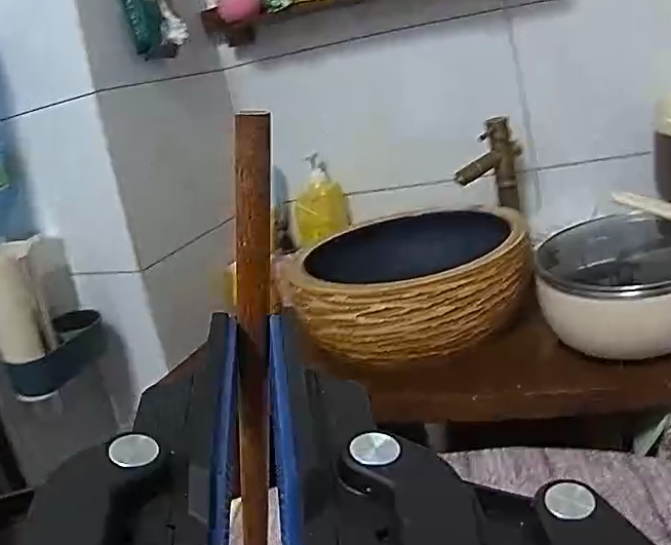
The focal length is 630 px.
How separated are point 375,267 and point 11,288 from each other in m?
0.602

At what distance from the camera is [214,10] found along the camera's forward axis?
1144 mm

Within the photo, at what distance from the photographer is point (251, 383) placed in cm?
12.5

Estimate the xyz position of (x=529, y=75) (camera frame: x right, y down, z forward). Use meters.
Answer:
(0.360, -0.342, 1.066)

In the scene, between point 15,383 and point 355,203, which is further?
point 355,203

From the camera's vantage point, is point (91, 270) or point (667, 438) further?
point (91, 270)

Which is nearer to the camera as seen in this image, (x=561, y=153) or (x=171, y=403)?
(x=171, y=403)

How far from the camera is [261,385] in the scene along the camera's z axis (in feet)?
0.412

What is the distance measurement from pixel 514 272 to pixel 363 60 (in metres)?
0.530

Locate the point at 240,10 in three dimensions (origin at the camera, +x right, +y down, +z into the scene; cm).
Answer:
(-17.2, -48.6, 109.6)

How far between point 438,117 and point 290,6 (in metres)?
0.343

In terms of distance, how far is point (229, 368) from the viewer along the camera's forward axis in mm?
102

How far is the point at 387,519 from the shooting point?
7.7 centimetres

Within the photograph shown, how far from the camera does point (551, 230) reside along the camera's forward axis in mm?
1152

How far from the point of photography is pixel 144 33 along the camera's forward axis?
96.1cm

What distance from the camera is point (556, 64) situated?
3.416 feet

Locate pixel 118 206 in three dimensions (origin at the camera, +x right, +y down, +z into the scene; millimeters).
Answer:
(-346, -100, 964)

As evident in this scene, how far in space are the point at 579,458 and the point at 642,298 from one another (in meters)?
0.207

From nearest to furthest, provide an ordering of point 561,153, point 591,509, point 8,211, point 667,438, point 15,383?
1. point 591,509
2. point 667,438
3. point 15,383
4. point 8,211
5. point 561,153

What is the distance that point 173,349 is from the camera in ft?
3.514

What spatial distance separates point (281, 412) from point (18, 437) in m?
0.996

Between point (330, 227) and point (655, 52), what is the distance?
2.289ft

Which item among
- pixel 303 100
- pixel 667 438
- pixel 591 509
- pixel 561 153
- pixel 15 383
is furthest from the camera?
pixel 303 100
